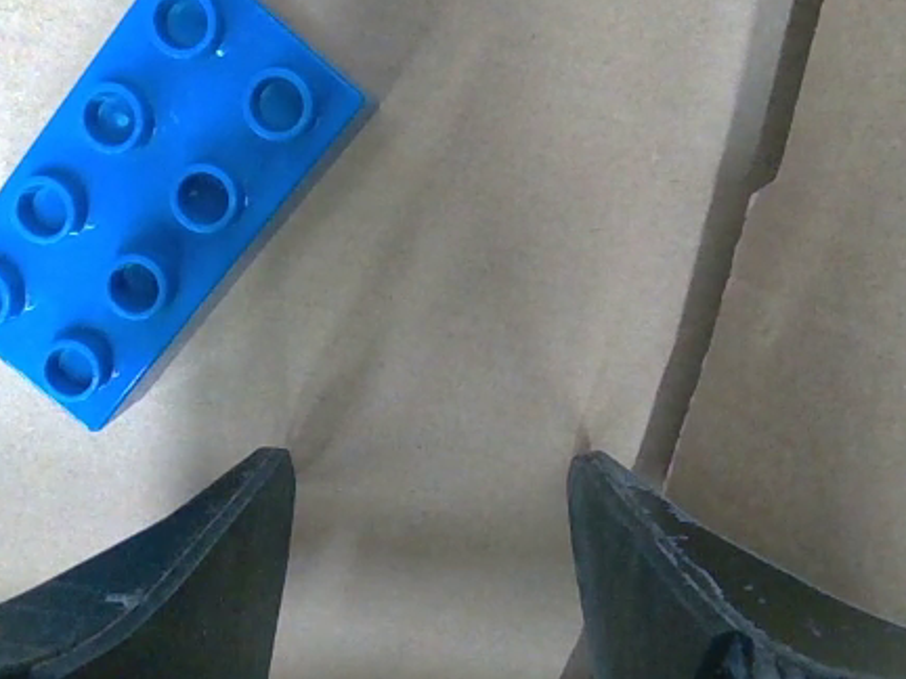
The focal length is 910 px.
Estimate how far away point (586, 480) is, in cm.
13.7
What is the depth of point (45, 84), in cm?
14.2
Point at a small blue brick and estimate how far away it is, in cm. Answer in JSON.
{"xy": [206, 116], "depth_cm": 12.8}
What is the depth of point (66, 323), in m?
0.134
